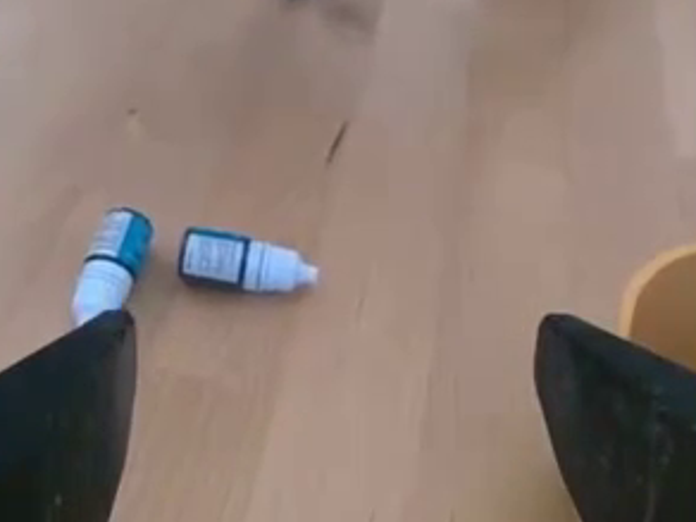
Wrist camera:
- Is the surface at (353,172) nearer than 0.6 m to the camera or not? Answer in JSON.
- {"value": true}
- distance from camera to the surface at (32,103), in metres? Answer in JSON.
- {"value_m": 0.310}
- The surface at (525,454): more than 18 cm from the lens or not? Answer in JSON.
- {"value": true}
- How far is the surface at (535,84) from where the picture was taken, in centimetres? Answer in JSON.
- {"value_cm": 36.2}
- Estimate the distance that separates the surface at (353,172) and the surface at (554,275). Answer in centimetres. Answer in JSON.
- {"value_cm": 8.6}
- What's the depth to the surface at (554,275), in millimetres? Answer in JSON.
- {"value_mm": 294}
